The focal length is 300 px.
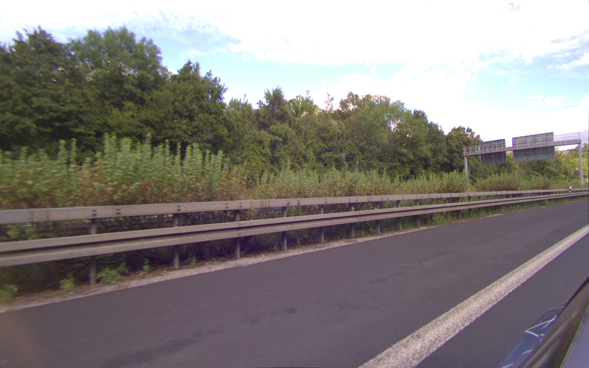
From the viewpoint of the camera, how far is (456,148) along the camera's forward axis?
61.8m

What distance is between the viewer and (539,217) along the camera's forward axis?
1333 centimetres

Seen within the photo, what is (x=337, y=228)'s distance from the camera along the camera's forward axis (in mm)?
10018

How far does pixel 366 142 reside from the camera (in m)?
41.0

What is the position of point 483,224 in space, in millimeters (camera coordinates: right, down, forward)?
(6902, 1516, 10905)

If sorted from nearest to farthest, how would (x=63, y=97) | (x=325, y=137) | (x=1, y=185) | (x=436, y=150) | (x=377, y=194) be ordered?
(x=1, y=185) → (x=377, y=194) → (x=63, y=97) → (x=325, y=137) → (x=436, y=150)

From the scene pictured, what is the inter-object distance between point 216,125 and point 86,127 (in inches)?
411

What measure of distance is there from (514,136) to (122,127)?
58.2 m

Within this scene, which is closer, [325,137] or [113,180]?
[113,180]

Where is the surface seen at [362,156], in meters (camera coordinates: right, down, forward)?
(9.89, -3.12, 42.01)

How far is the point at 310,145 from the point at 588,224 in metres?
28.8

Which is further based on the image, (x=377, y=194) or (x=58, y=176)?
(x=377, y=194)

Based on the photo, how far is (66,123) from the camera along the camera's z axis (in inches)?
792

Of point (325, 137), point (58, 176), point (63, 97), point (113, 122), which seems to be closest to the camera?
point (58, 176)

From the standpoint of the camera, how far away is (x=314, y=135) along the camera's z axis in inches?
1547

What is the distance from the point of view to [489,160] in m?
54.7

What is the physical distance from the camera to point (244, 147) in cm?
3234

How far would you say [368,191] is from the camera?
980 cm

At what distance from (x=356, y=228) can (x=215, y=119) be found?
23.2 m

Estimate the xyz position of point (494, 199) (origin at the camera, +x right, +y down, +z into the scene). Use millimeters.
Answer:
(10692, 977, 15957)

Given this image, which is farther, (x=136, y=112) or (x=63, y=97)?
(x=136, y=112)

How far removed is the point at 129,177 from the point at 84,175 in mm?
678

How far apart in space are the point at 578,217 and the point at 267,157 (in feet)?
79.4
